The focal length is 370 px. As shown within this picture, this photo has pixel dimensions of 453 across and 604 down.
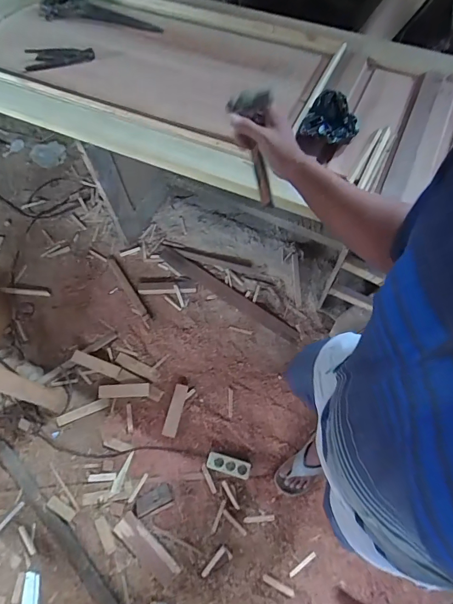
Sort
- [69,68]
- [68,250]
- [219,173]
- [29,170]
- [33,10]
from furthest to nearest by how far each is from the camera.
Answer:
[29,170], [68,250], [33,10], [69,68], [219,173]

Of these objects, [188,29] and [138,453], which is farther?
[138,453]

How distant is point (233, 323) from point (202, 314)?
0.15 meters

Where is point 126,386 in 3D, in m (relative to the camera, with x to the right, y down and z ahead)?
(-0.416, 0.350, 1.524)

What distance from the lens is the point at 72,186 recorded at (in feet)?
6.67

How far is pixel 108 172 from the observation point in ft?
4.75

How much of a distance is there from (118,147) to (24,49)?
58.8 centimetres

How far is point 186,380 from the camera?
1.55m

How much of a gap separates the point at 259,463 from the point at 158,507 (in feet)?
1.34

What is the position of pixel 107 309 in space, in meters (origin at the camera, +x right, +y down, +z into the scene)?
(-0.549, 0.037, 1.687)

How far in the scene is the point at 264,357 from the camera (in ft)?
5.29

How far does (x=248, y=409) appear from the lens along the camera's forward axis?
4.969 feet

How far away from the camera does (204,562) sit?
1.28 metres

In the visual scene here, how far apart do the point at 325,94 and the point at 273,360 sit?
3.351 ft

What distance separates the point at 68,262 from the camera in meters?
1.81

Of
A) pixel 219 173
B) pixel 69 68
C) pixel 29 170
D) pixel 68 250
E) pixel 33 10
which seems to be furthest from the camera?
pixel 29 170

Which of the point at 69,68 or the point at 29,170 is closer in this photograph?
the point at 69,68

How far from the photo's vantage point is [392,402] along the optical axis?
0.32 meters

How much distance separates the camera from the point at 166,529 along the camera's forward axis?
4.356 ft

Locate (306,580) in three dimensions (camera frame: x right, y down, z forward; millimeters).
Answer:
(277, 961, 1262)

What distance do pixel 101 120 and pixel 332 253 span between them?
47.24 inches

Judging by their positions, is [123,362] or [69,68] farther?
[123,362]

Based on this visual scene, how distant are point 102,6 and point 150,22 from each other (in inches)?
9.05
